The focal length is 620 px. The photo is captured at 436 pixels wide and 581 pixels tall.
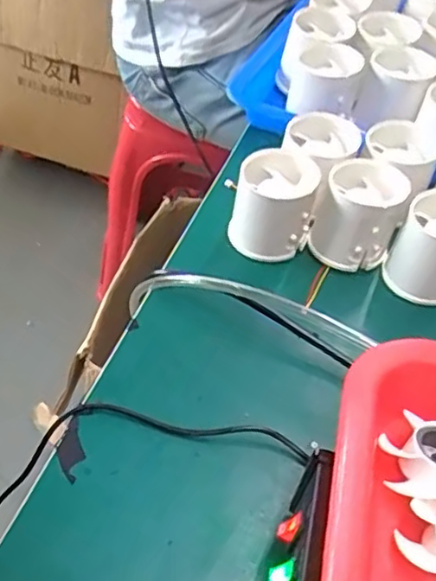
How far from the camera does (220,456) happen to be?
33.7cm

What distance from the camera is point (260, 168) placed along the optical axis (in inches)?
18.29

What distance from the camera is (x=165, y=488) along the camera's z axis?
0.319 m

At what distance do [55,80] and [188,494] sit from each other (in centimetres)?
136.4

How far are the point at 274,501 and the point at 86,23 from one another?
1.308m

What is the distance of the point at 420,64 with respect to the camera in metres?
0.560

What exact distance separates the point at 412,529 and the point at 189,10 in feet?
2.862

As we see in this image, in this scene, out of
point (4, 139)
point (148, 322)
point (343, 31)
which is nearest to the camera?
point (148, 322)

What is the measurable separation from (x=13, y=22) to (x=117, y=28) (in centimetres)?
53.8

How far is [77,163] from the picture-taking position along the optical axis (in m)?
1.625

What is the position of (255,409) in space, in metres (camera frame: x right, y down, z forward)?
(0.022, 0.070, 0.361)

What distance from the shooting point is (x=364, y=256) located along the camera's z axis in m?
0.452

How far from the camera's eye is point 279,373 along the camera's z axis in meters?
0.390

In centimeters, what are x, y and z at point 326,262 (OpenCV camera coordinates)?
(7.4, -1.6, 45.9)

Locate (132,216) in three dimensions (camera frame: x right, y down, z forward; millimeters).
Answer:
(-167, -134, 1241)

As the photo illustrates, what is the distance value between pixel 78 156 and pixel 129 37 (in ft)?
2.061

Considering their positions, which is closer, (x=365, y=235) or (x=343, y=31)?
(x=365, y=235)

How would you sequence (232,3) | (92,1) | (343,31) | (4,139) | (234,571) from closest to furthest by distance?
(234,571) → (343,31) → (232,3) → (92,1) → (4,139)

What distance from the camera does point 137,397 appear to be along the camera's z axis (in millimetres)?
357

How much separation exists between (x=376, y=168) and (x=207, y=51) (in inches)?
22.77

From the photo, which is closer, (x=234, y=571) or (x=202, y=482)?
(x=234, y=571)

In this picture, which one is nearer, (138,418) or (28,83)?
(138,418)

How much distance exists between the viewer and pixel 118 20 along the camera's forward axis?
1035 millimetres
